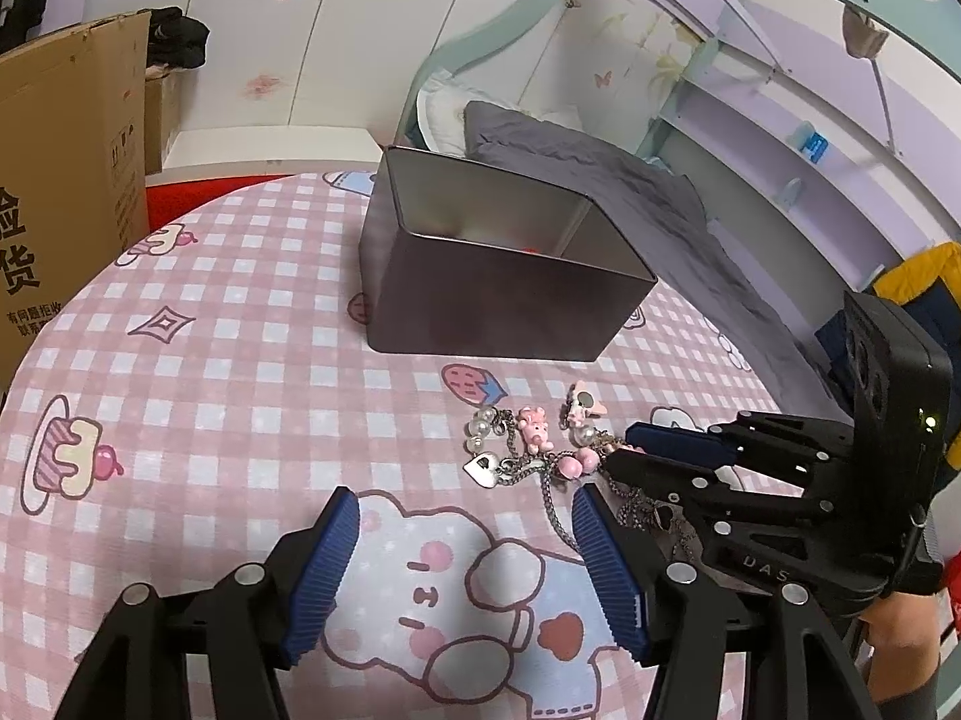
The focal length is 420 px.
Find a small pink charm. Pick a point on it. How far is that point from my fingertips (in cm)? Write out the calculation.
Where the fingertips would meet: at (465, 494), depth: about 13.1 cm
Small pink charm: at (532, 422), depth: about 20.0 cm
Ahead = object depth - fingertip depth = 20.0 - 13.1 = 6.9 cm
Right of the fingertips: about 3.2 cm
Down from the fingertips: about -1.7 cm
Distance = sqrt(ahead^2 + right^2 + down^2) = sqrt(6.9^2 + 3.2^2 + (-1.7)^2) = 7.8 cm
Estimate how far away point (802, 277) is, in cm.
113.4
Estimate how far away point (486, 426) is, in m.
0.19
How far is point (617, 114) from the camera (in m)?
1.42
